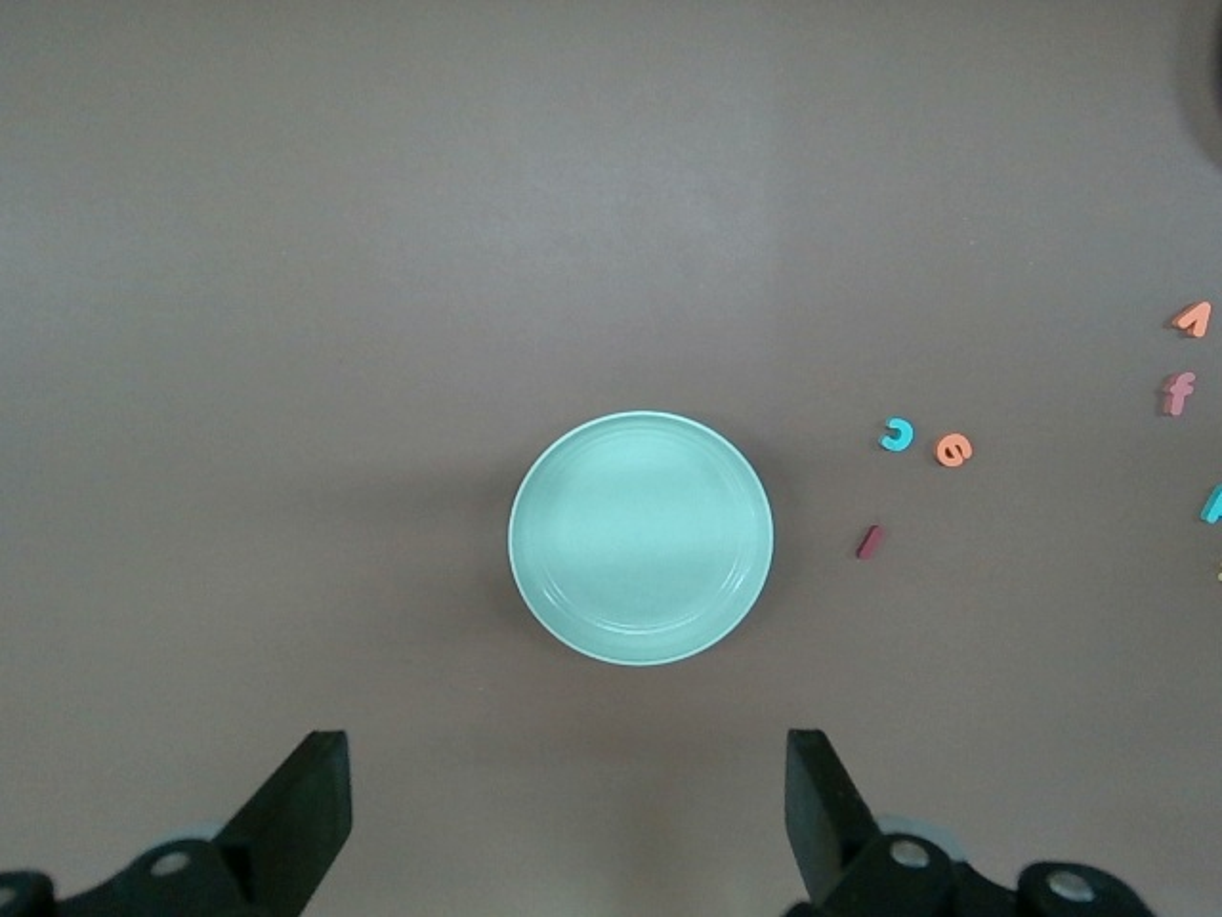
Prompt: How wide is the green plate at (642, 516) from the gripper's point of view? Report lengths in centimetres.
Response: Best guess: 19.6cm.

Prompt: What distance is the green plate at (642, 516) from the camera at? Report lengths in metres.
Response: 0.570m, roughly.

